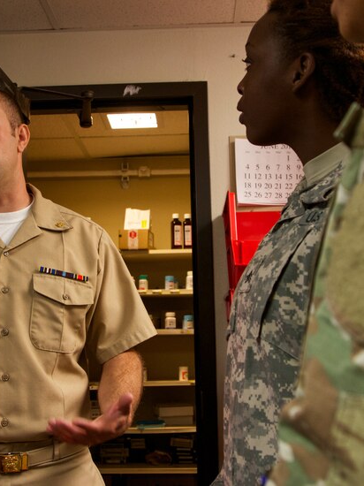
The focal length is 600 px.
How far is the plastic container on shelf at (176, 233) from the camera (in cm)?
545.3
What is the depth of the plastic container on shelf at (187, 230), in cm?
545.3
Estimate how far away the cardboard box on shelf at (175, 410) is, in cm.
513.3
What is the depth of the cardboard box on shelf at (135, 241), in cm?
517.6
